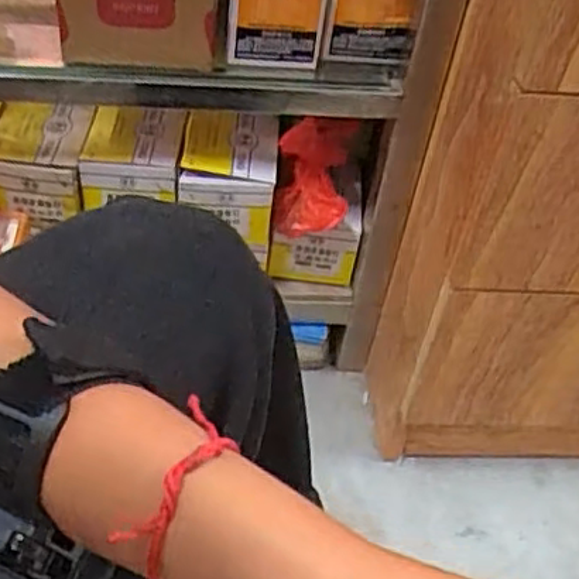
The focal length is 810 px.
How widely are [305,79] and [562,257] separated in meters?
0.232

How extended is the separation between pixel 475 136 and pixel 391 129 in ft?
0.347

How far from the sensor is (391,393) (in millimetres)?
748

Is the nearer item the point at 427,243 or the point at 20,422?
the point at 20,422

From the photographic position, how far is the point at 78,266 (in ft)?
0.954

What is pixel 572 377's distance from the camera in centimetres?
67.3

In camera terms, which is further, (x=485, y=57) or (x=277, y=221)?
(x=277, y=221)

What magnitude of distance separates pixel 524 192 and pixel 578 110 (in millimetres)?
66

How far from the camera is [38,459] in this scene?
216 millimetres

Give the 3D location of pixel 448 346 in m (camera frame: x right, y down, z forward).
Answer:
(0.125, 0.045, 0.641)

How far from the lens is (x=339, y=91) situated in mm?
617

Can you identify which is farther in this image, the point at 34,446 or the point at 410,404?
the point at 410,404

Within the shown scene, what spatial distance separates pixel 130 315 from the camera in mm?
291

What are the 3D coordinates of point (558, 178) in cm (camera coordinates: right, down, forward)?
(17.3, -7.1, 52.1)

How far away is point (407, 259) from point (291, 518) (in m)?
0.533

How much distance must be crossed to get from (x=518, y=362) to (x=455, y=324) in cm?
7.5

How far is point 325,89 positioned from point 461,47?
0.346 feet

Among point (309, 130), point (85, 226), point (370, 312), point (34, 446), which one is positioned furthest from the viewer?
point (370, 312)

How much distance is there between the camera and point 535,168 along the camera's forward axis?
0.515 meters

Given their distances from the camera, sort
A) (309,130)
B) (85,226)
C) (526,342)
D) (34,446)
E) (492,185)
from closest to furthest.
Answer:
(34,446)
(85,226)
(492,185)
(526,342)
(309,130)

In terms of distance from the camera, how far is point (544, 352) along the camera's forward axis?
0.653 m

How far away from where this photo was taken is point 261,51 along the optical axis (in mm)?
600

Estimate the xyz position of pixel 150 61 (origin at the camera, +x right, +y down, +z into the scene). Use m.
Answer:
(-0.102, -0.167, 0.581)
